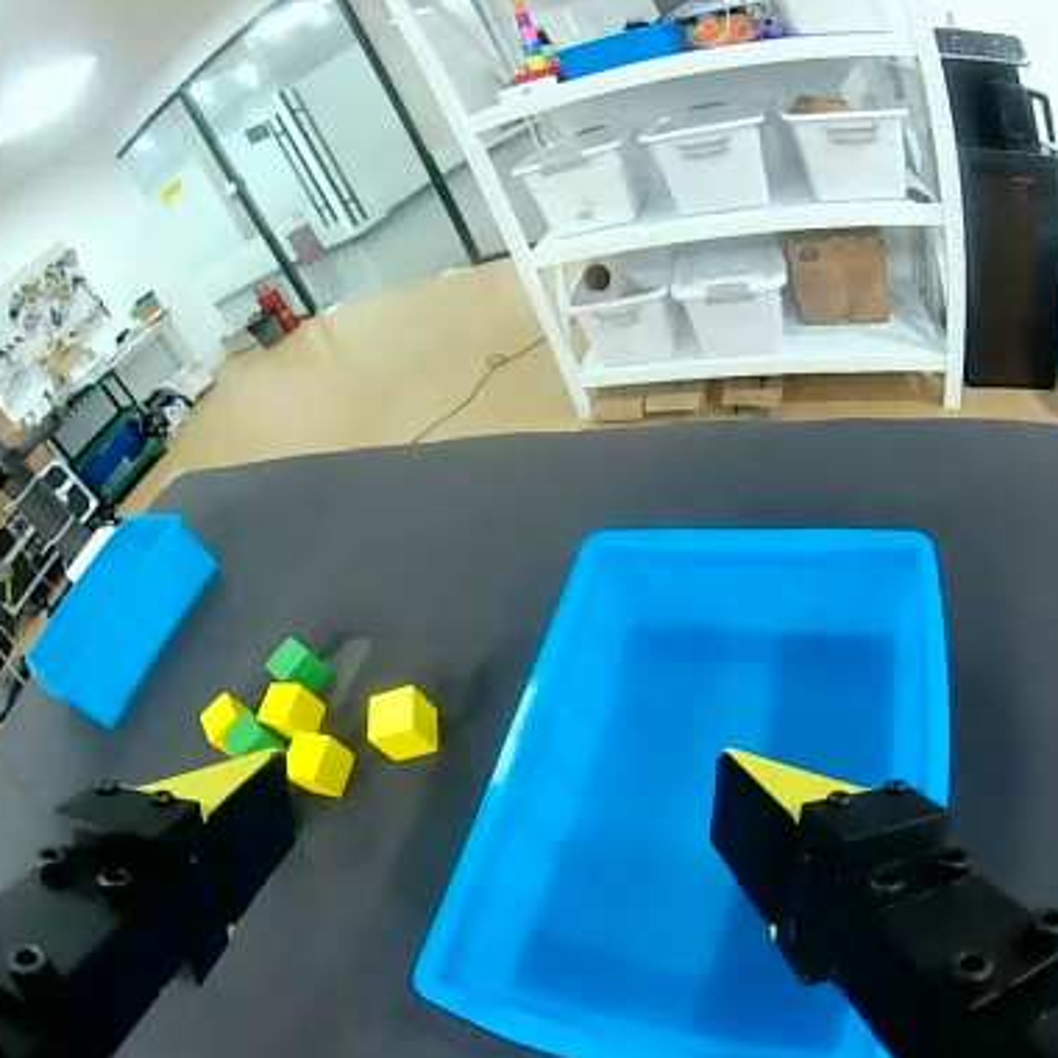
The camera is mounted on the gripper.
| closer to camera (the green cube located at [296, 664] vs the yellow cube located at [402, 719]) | the yellow cube |
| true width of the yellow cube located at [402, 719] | 40 millimeters |
